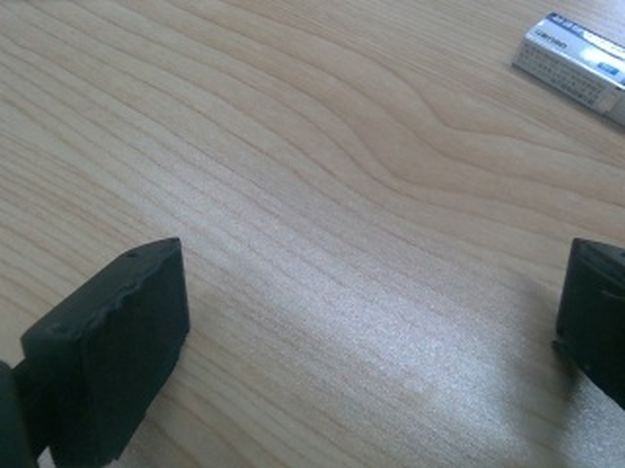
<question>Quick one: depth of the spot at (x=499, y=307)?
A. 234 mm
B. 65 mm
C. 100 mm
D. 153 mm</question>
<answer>C</answer>
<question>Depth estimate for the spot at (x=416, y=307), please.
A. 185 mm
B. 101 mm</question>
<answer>B</answer>
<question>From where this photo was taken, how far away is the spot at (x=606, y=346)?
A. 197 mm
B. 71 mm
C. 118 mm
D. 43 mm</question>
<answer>B</answer>
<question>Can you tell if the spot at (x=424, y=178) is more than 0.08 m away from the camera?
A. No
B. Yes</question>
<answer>B</answer>
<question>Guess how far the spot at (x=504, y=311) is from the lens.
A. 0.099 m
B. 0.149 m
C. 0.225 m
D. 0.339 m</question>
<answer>A</answer>
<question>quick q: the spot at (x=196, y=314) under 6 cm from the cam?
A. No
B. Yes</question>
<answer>A</answer>
